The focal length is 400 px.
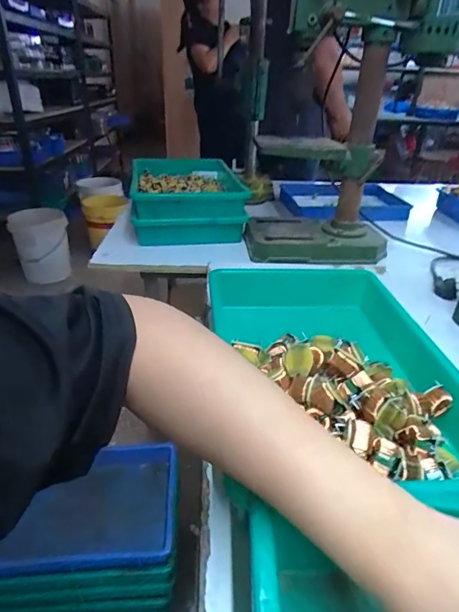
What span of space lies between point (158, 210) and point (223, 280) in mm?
316

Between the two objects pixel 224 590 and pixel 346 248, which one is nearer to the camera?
pixel 224 590

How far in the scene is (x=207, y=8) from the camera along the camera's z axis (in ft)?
7.430

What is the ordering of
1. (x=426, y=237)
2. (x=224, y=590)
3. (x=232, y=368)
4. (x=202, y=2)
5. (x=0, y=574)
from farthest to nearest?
1. (x=202, y=2)
2. (x=426, y=237)
3. (x=0, y=574)
4. (x=224, y=590)
5. (x=232, y=368)

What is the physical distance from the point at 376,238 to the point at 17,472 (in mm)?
808

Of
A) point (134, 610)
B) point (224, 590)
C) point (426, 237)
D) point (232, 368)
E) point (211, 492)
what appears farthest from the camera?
point (426, 237)

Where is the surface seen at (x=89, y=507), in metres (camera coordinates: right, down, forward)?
(-0.309, 0.445, 0.891)

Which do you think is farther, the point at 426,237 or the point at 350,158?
the point at 426,237

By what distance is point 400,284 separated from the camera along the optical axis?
0.727 m

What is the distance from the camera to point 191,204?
0.829 metres

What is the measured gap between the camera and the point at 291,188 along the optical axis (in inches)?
49.47

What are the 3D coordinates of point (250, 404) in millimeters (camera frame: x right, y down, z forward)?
(12, 58, 239)

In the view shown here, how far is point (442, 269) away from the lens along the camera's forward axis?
2.585 ft

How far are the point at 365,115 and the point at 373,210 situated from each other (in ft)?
1.289

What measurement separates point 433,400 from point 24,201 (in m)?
2.738

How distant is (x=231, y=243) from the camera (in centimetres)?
90.3

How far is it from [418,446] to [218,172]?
99.2cm

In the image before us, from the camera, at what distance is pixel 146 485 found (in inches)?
35.62

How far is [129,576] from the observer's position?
0.776m

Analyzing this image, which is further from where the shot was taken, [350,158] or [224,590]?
[350,158]

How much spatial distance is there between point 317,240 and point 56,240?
1.899 meters

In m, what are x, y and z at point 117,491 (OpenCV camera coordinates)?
(-0.254, 0.418, 0.911)

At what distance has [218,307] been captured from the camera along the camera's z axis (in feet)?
1.996
